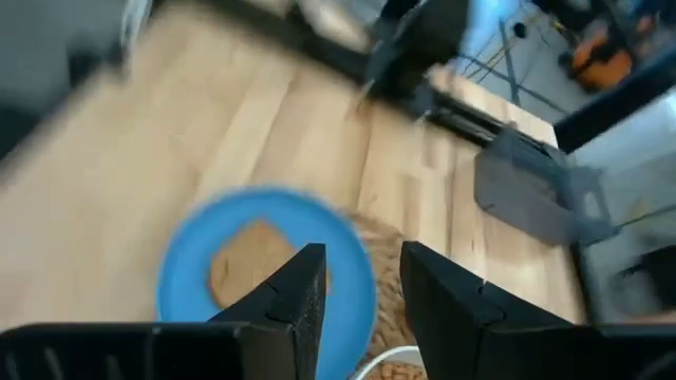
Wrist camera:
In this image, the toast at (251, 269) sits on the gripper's left.
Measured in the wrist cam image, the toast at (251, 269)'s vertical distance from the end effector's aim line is 12 centimeters down.
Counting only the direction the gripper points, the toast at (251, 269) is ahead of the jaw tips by 17 centimeters.
